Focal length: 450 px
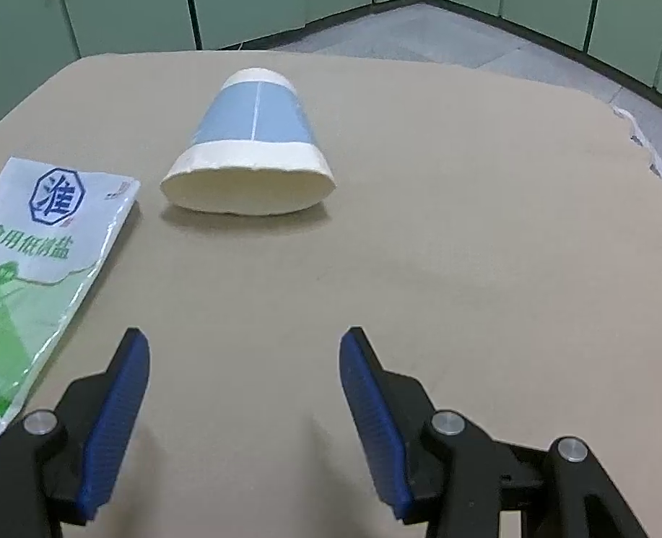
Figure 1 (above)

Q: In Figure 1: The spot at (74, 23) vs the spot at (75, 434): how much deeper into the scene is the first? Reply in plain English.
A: The spot at (74, 23) is more remote from the camera than the spot at (75, 434) by 944 millimeters.
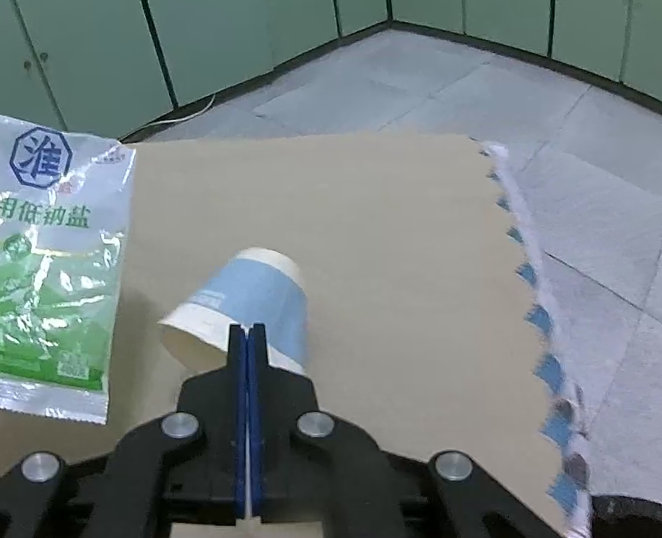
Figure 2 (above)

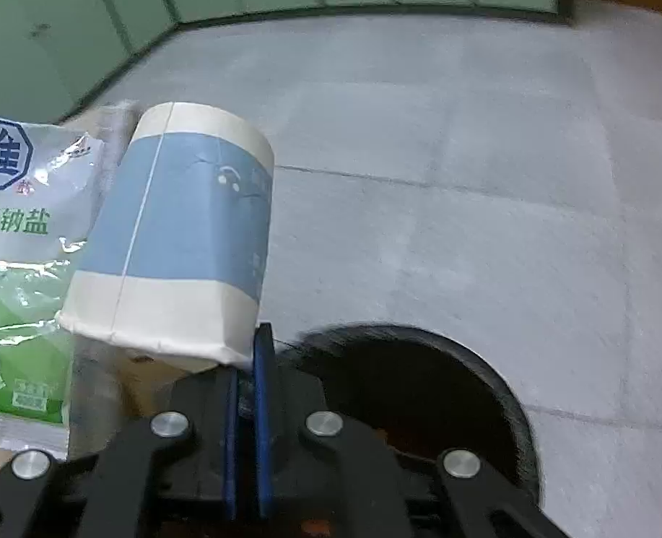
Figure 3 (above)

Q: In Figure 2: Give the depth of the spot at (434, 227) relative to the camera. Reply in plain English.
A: The spot at (434, 227) is at a depth of 324 millimeters.
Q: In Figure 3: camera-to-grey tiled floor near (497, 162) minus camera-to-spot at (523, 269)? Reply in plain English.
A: How much farther the grey tiled floor near (497, 162) is than the spot at (523, 269) from the camera: 207 millimeters.
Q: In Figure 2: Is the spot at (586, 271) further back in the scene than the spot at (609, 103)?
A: No
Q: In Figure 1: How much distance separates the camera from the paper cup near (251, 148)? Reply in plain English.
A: The camera is separated from the paper cup near (251, 148) by 200 millimeters.
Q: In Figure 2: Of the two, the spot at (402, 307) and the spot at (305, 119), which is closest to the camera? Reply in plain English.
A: The nearer to the camera, of the spot at (402, 307) and the spot at (305, 119), is the spot at (402, 307).
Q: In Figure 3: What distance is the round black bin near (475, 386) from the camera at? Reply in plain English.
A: In camera coordinates, the round black bin near (475, 386) has a depth of 423 millimeters.
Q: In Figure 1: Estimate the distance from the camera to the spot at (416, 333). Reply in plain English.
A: The camera sees the spot at (416, 333) at a depth of 181 millimeters.
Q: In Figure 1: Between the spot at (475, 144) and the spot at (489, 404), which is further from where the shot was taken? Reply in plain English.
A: Looking at the spot at (489, 404) and the spot at (475, 144), the one further back is the spot at (475, 144).
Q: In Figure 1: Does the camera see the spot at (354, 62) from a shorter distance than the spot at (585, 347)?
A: No
